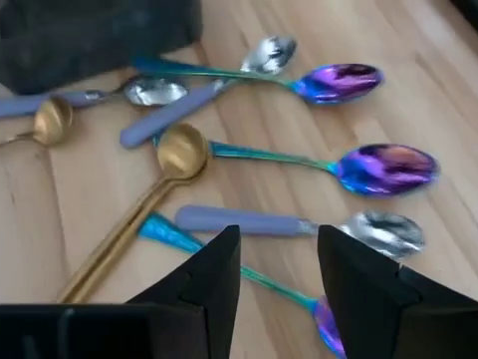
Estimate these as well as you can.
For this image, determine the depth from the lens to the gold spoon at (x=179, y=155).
25.1 cm
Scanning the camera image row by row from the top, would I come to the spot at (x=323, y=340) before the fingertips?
no
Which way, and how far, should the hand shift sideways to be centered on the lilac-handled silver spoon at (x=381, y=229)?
7.7 cm right
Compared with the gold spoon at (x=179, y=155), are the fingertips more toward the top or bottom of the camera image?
bottom
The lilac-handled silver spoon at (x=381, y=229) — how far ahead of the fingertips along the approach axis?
10.1 cm
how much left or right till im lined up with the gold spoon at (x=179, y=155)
6.9 cm left
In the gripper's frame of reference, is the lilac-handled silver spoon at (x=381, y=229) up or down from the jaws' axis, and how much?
5.4 cm down
